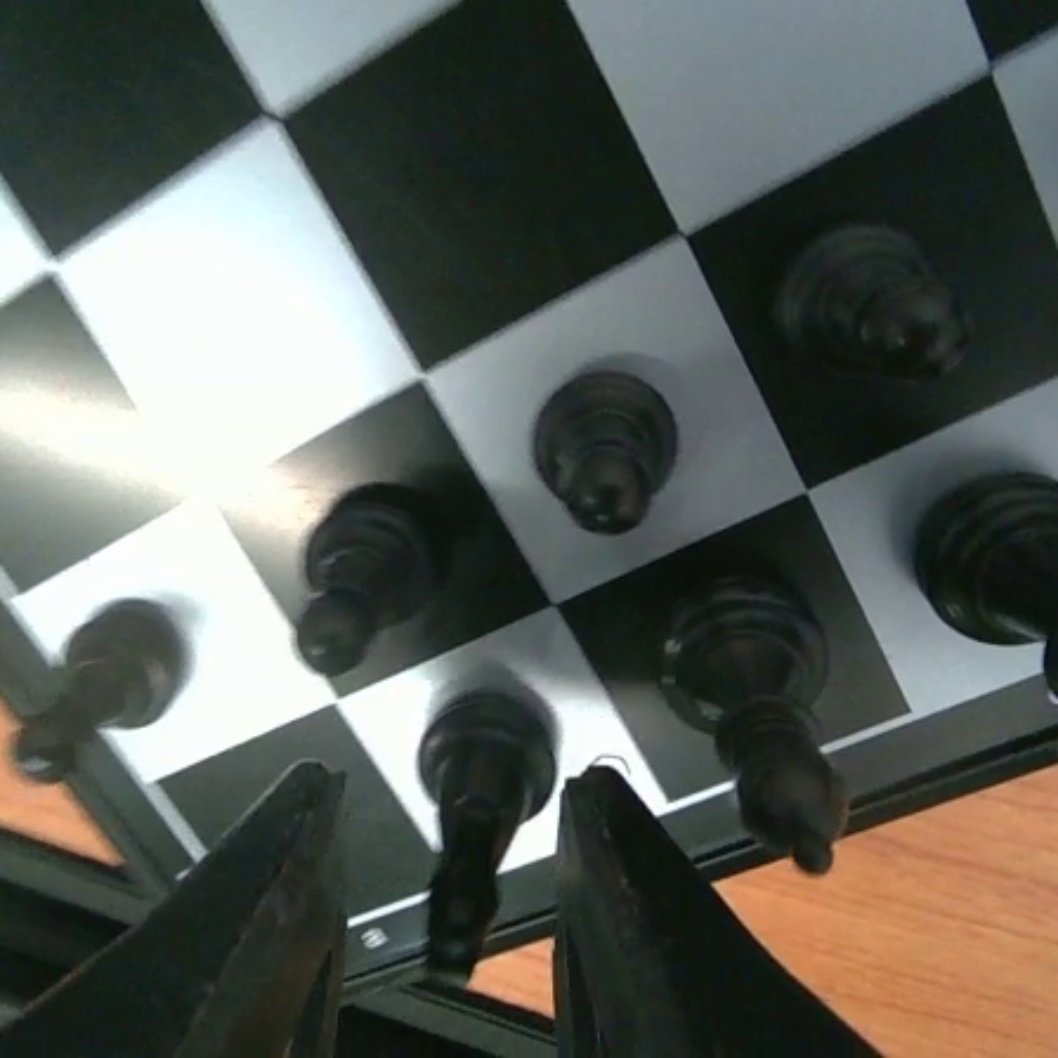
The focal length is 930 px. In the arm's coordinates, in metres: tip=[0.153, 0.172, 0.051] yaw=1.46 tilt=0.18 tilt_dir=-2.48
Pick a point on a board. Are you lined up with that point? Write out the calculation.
Board: pixel (131, 242)
Spot straight below the gripper: (470, 769)
Error right in the picture: about -0.040 m
Error up in the picture: about 0.056 m
Picture right, in the arm's axes = (cos(yaw), sin(yaw)) = (cos(1.46), sin(1.46)) = (0.111, 0.994)
Picture up, in the arm's axes = (-sin(yaw), cos(yaw)) = (-0.994, 0.111)
Move = error right * picture right + error up * picture up = -0.040 * (0.111, 0.994) + 0.056 * (-0.994, 0.111) = (-0.060, -0.034) m
Goal = tip + move = (0.153, 0.172) + (-0.060, -0.034) = (0.093, 0.138) m
Length of the move = sqrt((-0.060)^2 + (-0.034)^2) = 0.069 m
Lined up (within 0.02 m)? 0.069 >= 0.02, so no
